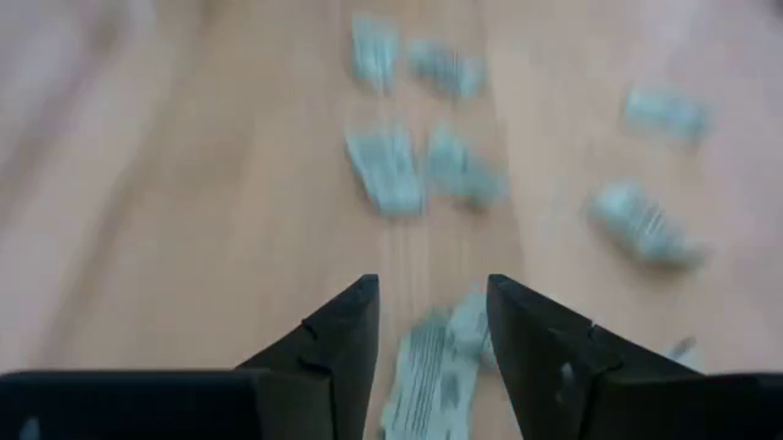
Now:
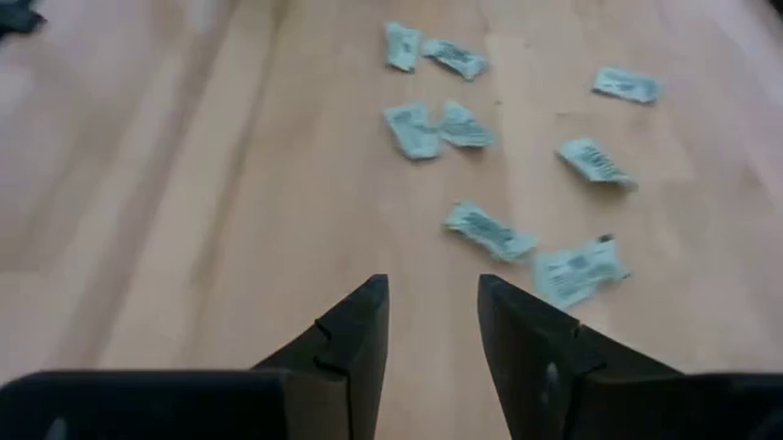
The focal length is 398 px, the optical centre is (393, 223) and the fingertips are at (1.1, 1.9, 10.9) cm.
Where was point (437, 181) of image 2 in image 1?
[419, 244]
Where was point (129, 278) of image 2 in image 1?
out of view
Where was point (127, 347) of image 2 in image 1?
out of view
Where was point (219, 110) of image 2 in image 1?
[100, 130]
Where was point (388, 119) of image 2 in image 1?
[352, 152]
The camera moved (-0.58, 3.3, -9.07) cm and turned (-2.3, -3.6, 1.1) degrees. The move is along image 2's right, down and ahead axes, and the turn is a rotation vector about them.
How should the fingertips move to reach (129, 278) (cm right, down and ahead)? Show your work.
Same point in image 1: out of view, so can't triangulate
Depth by eye ≈ 23.1 cm
Right of the camera ≈ -15.6 cm
Down from the camera ≈ 3.2 cm
From the fingertips = (right, down, depth) - fingertips = (-15.6, 3.2, 23.1) - (1.1, 1.9, 10.9) = (-16.7, 1.3, 12.2) cm
Between the fingers? no
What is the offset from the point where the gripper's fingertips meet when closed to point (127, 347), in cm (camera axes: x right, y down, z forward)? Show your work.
Same point in image 1: out of view, so can't triangulate
Depth by eye ≈ 21.1 cm
Right of the camera ≈ -14.3 cm
Down from the camera ≈ 6.7 cm
From the fingertips = (right, down, depth) - fingertips = (-14.3, 6.7, 21.1) - (1.1, 1.9, 10.9) = (-15.4, 4.8, 10.2) cm
Between the fingers? no
